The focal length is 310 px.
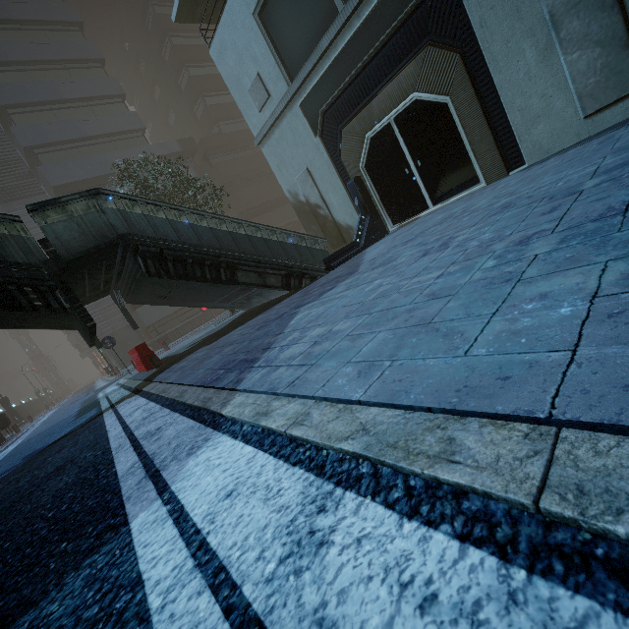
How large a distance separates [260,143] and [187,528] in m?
15.2

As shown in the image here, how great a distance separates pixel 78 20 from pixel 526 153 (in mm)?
36165

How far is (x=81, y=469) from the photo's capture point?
3424 mm

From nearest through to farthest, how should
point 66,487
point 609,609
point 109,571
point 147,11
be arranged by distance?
point 609,609, point 109,571, point 66,487, point 147,11

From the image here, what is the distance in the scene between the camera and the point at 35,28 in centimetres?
2408

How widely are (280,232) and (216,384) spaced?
6361mm

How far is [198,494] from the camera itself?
1669 mm

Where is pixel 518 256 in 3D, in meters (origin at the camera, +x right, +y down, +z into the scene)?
(1.51, -0.43, 2.33)

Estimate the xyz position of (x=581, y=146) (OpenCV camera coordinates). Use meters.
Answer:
(5.17, -3.24, 6.09)

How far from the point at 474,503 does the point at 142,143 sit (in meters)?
34.1

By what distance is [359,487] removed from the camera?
118 centimetres

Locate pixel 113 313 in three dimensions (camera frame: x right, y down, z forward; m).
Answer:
(-16.82, -0.12, 26.31)

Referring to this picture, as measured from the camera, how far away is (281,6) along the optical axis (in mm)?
10445

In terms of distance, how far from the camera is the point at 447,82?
825 cm

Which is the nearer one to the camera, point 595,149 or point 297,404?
point 297,404

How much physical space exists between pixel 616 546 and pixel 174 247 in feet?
26.2

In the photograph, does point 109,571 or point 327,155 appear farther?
point 327,155

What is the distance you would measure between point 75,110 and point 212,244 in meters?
27.3

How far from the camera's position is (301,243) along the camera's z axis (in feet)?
31.4

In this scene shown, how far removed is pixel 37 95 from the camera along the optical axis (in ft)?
76.1

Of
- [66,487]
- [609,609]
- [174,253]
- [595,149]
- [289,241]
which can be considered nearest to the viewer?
[609,609]

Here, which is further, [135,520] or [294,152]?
[294,152]

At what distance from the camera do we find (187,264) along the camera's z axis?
24.6 ft
